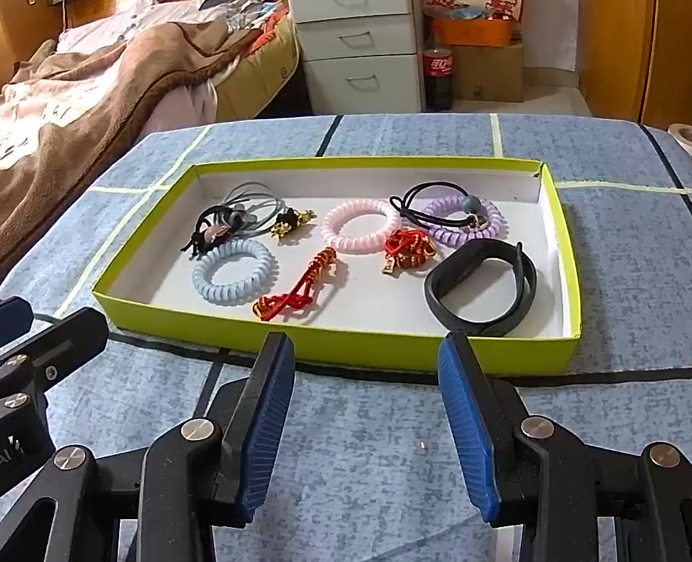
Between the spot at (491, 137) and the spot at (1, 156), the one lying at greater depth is the spot at (1, 156).
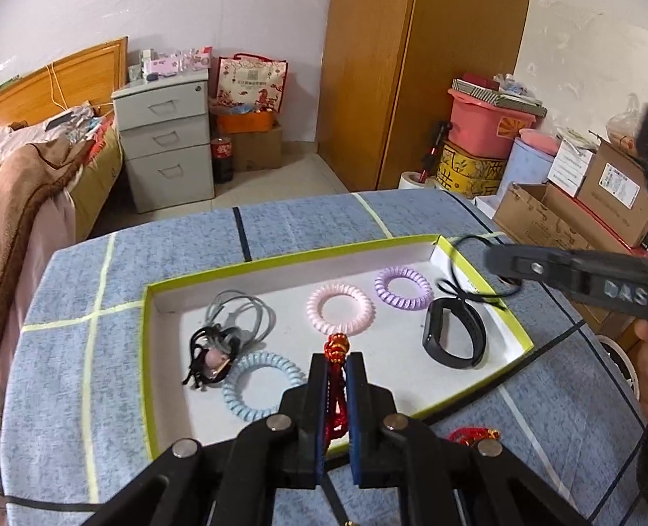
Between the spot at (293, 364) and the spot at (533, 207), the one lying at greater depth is the spot at (533, 207).
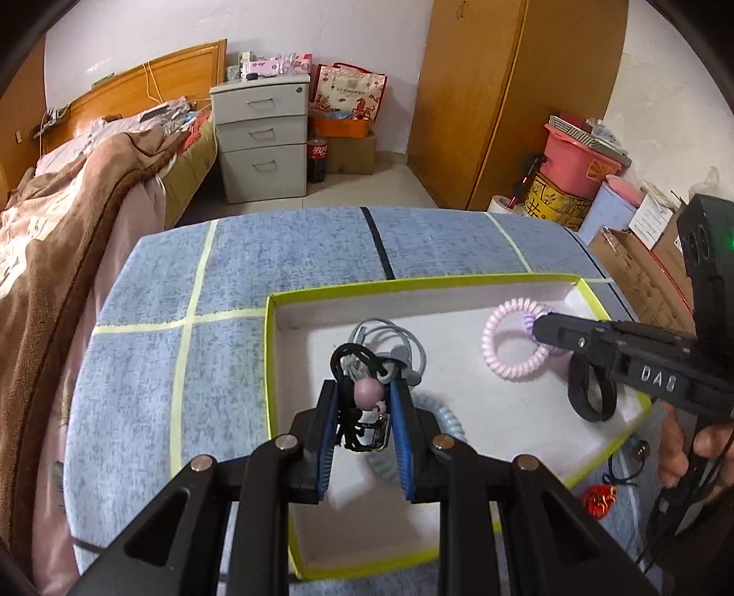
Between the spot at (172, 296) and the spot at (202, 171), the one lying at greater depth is the spot at (202, 171).
